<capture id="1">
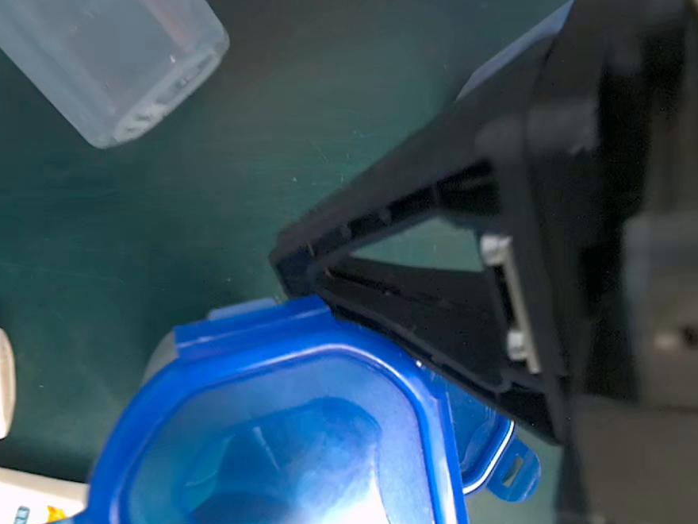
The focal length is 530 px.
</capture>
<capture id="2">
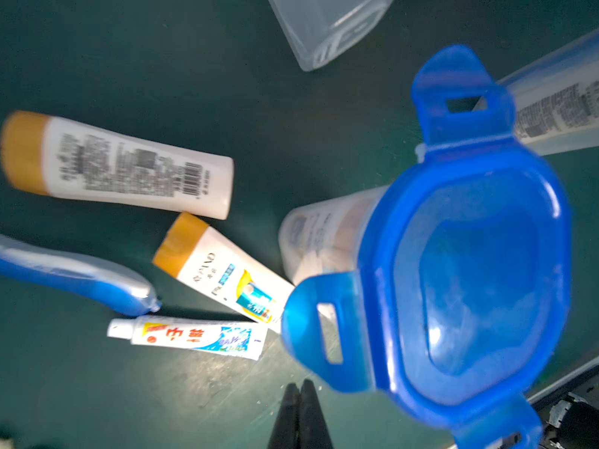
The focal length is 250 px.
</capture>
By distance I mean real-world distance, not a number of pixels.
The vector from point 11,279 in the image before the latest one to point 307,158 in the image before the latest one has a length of 13.8 centimeters.
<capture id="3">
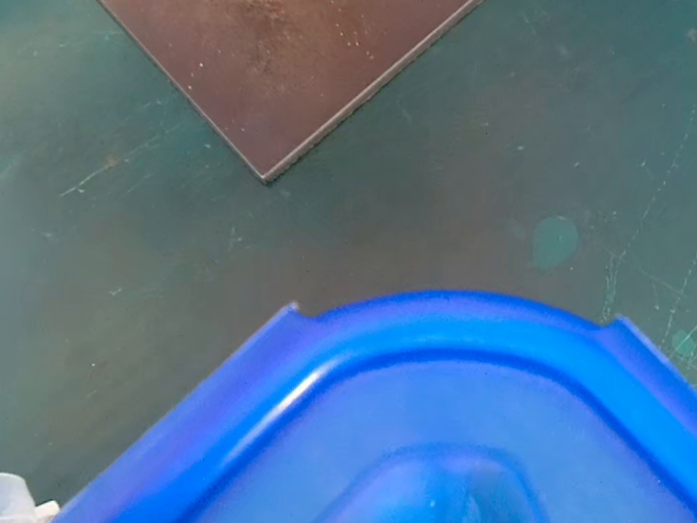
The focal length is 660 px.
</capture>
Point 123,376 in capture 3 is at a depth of 22.6 centimeters.
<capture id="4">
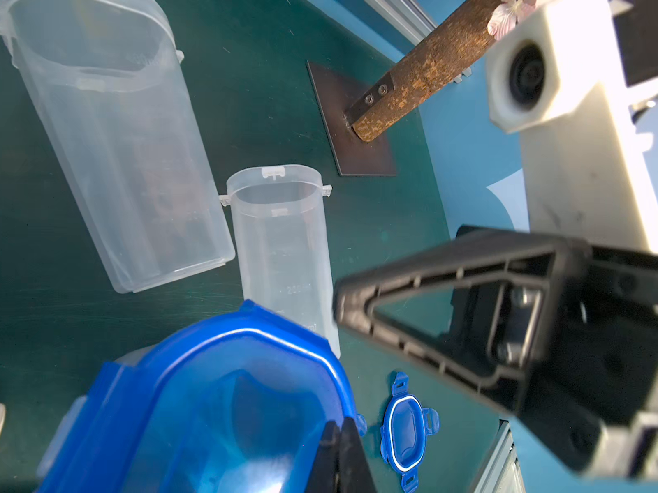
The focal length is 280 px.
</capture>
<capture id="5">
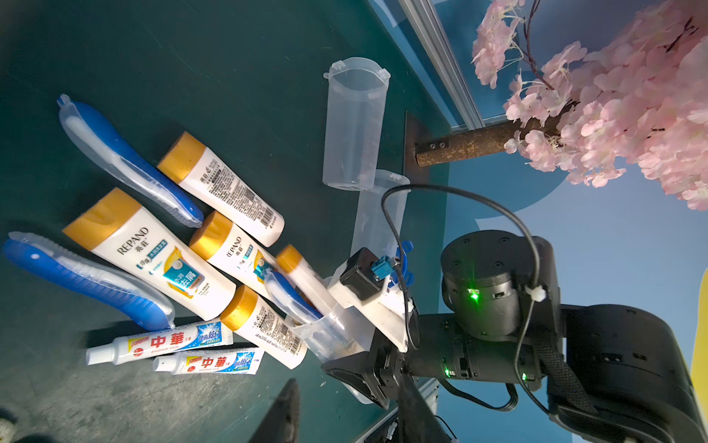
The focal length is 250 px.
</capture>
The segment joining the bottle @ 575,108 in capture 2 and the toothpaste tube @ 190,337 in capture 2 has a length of 30.6 centimeters.
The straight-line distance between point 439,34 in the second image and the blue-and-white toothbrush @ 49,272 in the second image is 34.0 centimeters.
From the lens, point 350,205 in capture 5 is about 40.2 centimeters away.
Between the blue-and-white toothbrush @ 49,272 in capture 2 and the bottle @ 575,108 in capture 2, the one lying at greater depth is the bottle.
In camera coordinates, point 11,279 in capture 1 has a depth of 22.2 centimeters.
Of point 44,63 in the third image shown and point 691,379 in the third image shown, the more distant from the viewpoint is point 44,63 in the third image shown.
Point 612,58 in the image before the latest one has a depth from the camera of 8.0 centimeters.
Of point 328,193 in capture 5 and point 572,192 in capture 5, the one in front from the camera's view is point 328,193 in capture 5.
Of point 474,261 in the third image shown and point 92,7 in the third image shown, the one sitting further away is point 92,7 in the third image shown.
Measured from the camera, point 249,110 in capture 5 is 26.4 centimeters away.
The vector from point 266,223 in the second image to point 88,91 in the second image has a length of 13.6 centimeters.
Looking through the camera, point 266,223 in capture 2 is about 19.9 centimeters away.
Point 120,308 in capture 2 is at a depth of 16.1 centimeters.
